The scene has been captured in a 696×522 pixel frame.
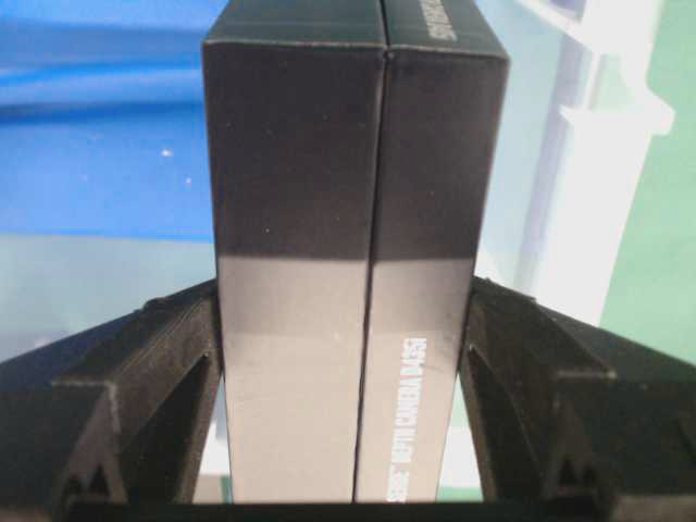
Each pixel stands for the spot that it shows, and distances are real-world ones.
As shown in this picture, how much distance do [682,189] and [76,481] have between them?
0.36 m

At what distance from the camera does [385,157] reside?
0.417 feet

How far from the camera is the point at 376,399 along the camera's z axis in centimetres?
15.9

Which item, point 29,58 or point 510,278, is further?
point 29,58

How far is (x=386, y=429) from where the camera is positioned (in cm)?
16.3

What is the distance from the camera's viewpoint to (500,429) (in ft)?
0.42

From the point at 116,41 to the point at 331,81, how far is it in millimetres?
224

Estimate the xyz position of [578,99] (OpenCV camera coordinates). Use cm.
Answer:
(6.5, -4.8, 19.7)

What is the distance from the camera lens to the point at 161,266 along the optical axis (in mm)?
375

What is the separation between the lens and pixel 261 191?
13.1 cm

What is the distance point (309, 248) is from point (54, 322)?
0.30m

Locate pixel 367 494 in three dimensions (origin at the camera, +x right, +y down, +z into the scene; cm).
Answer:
(0.6, 5.5, 17.4)

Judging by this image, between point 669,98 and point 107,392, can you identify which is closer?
point 107,392

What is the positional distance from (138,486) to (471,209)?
77 mm

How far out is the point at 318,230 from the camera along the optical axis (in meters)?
0.14

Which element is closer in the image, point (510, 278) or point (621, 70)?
point (621, 70)

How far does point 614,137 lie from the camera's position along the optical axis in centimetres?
19.0
